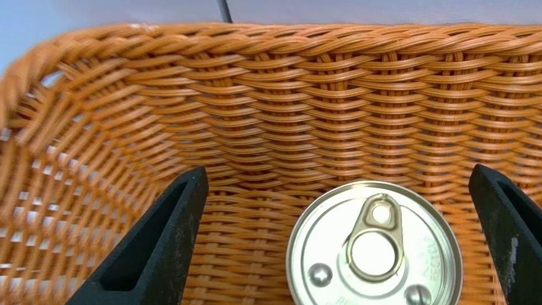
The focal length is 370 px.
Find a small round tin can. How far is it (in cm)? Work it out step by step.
Position in the image: (374, 255)
Edge pixels: (286, 268), (462, 268)
Span in the image = 462 - 286 = 176 px
Physical span ≈ 6.8 cm
Distance = focal length × physical span / span in the image = 370 × 6.8 / 176 = 14.3 cm
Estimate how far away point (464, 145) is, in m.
0.17
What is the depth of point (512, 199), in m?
0.10
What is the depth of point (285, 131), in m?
0.18
